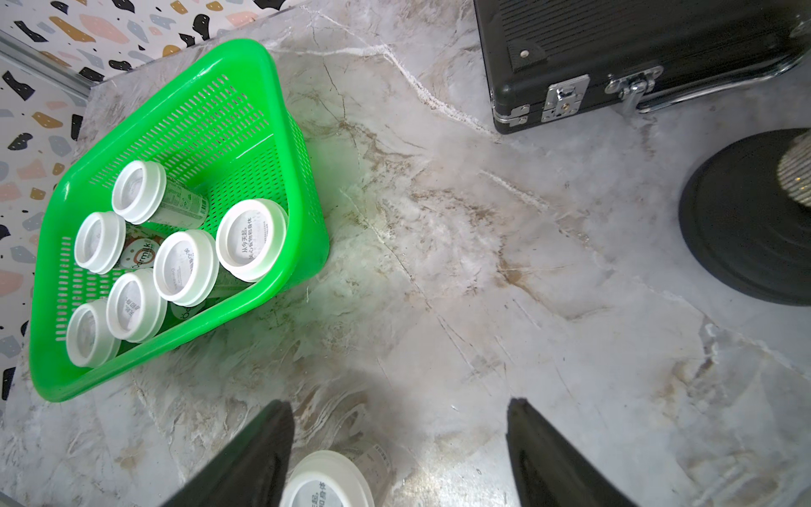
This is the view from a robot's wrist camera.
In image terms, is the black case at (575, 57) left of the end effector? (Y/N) N
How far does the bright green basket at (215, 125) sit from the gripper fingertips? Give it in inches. 15.7
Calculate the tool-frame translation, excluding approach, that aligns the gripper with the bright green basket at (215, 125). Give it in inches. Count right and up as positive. -9.1, 2.4
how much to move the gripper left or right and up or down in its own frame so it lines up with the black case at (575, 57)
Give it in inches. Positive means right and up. 4.9, 4.5
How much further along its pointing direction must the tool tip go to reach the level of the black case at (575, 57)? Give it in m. 0.178
